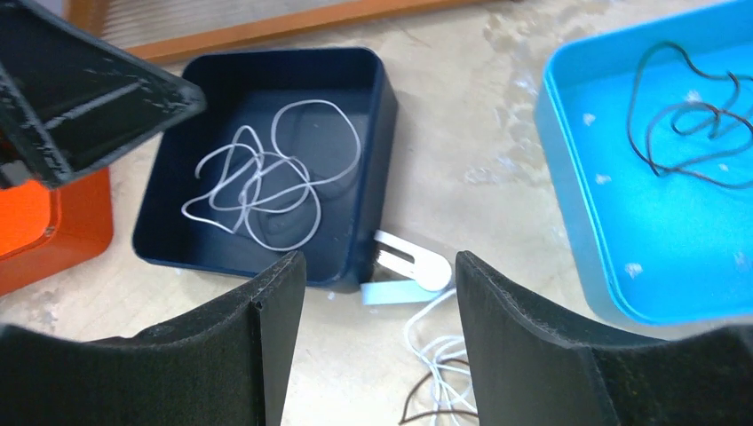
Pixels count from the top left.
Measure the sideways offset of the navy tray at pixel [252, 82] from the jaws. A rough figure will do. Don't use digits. twelve centimetres left
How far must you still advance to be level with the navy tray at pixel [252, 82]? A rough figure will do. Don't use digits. twenty-five centimetres
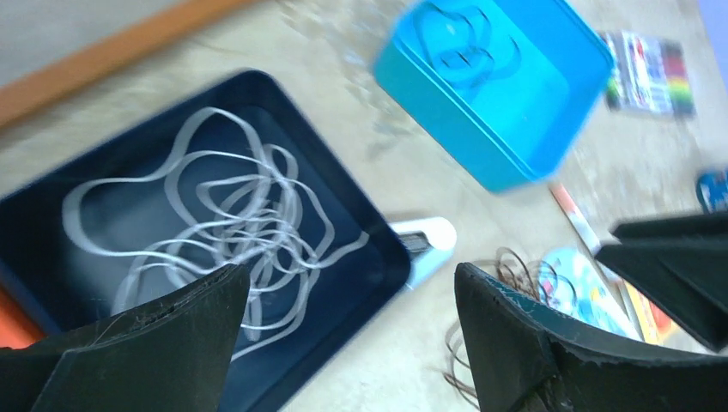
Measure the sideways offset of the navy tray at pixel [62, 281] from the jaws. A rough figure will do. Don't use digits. eighteen centimetres left
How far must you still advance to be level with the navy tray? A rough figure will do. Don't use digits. four centimetres
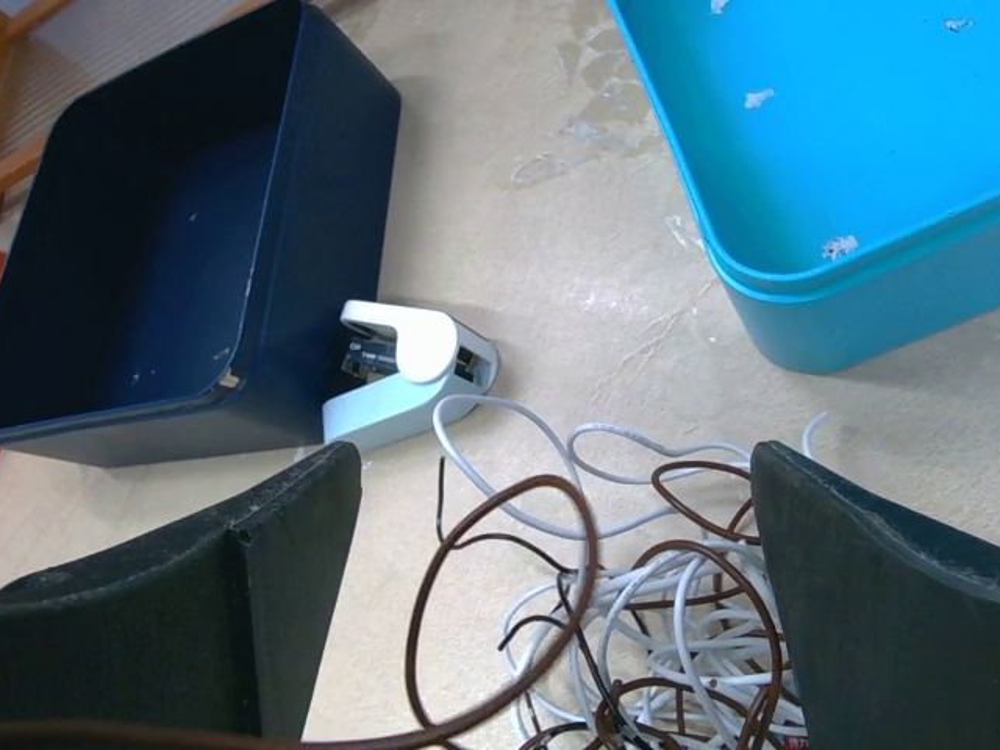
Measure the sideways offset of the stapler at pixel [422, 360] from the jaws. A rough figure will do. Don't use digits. five centimetres left
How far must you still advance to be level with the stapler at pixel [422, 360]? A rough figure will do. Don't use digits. seven centimetres
